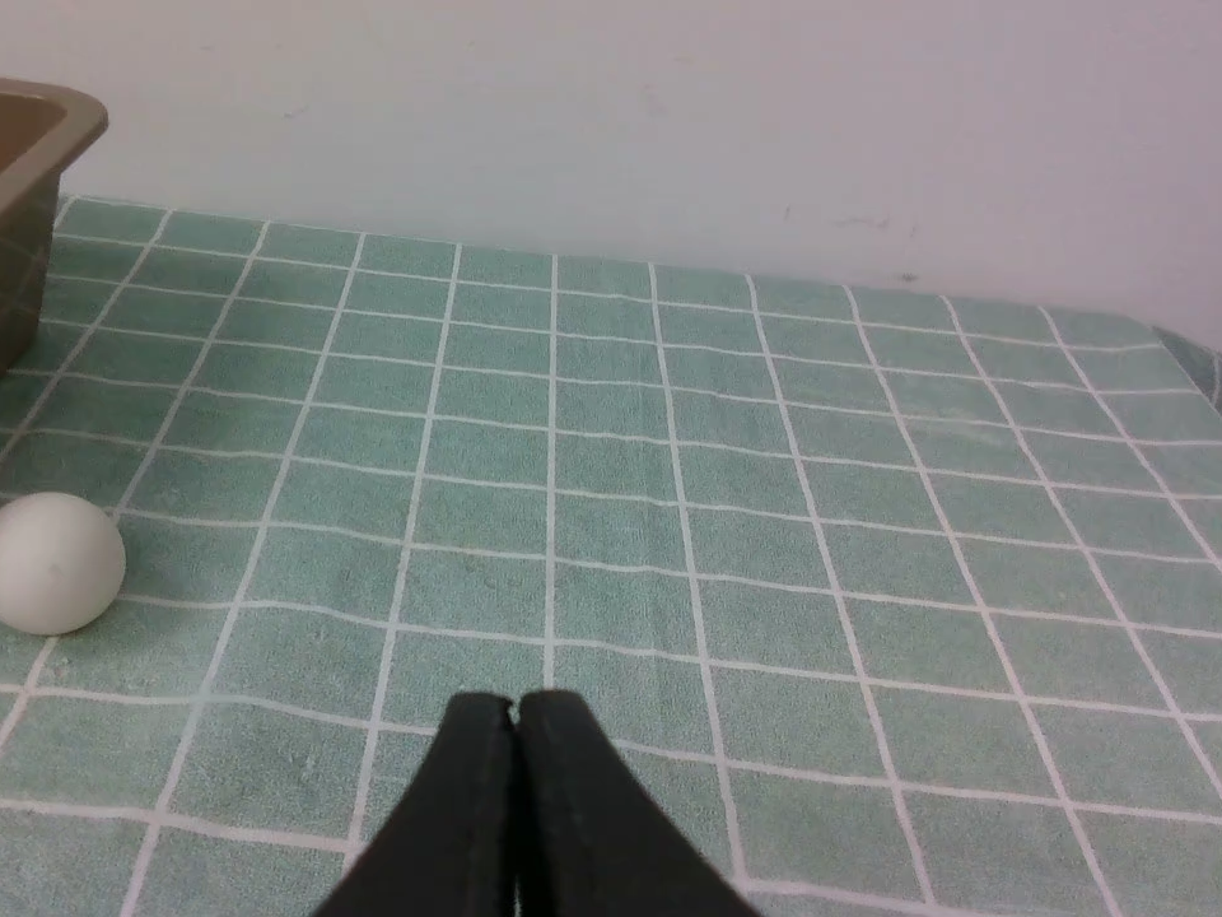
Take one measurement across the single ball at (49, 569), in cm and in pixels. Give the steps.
Physical size ≈ 4.1 cm
Opposite edges: (49, 492), (49, 636)
Size in the image = 636 - 492 = 144 px
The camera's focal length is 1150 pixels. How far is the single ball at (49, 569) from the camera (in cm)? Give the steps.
Distance = focal length · physical size / size in the image = 1150 · 4.1 / 144 = 32.7 cm
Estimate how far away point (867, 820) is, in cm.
30.6
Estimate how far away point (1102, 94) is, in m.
0.523
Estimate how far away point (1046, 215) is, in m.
0.559
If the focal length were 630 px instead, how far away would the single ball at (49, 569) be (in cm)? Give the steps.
Distance = focal length · physical size / size in the image = 630 · 4.1 / 144 = 17.9 cm
